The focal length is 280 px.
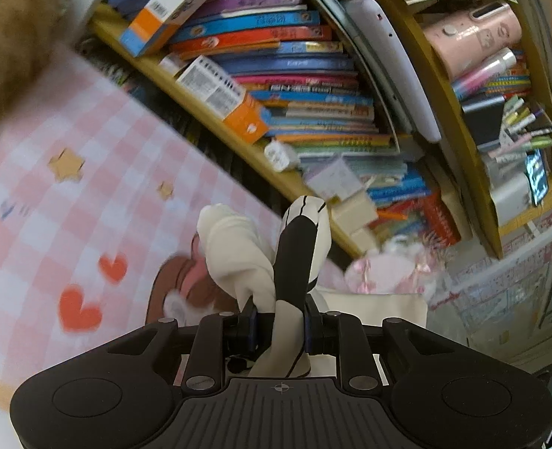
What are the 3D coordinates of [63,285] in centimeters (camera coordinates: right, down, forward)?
(-14.6, 4.0, 14.6)

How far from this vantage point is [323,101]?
39.5 cm

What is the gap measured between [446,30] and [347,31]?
13.2cm

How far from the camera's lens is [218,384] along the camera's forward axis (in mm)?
59

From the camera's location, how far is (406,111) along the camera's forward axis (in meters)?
0.336

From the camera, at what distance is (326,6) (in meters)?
0.271

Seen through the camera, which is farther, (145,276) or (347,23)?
(347,23)

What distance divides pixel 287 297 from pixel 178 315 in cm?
12.9

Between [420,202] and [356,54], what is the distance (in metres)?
0.332

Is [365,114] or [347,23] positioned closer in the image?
[347,23]

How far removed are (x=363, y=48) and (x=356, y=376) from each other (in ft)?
1.211

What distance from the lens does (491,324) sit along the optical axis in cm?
151.2

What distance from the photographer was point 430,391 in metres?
0.050

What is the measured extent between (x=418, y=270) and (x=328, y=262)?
0.173 meters

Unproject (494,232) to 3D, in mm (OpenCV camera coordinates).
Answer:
(496, 15, 490)

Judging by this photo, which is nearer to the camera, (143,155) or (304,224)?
(304,224)

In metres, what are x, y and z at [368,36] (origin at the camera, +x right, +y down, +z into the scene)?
(0.112, -0.231, 0.270)

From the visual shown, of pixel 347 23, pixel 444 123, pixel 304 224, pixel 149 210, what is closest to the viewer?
pixel 304 224

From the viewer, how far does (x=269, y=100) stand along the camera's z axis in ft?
1.299

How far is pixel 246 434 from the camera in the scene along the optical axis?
4.3cm

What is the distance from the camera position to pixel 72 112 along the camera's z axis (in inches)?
8.21

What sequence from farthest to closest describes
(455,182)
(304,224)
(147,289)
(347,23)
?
1. (455,182)
2. (347,23)
3. (147,289)
4. (304,224)

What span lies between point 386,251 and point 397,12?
0.400 metres
